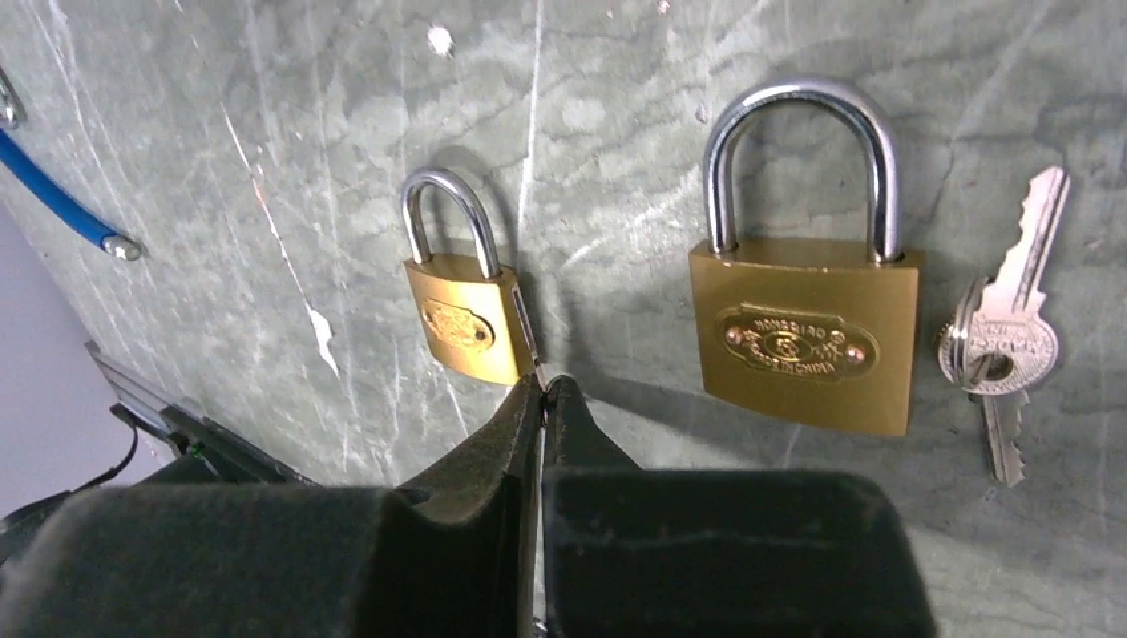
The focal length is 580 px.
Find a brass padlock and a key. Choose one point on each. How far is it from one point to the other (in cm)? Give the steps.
Brass padlock: pixel (808, 302), depth ≈ 9.2 cm
Key: pixel (1000, 406), depth ≈ 9.2 cm
Difference across the image ≈ 3.5 cm
Depth difference = 9.2 - 9.2 = 0.0 cm
Total distance = √(difference across the image² + depth difference²) = √(3.5² + 0.0²) = 3.5 cm
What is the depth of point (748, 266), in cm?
9.6
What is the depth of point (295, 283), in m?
0.232
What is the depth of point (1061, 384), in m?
0.087
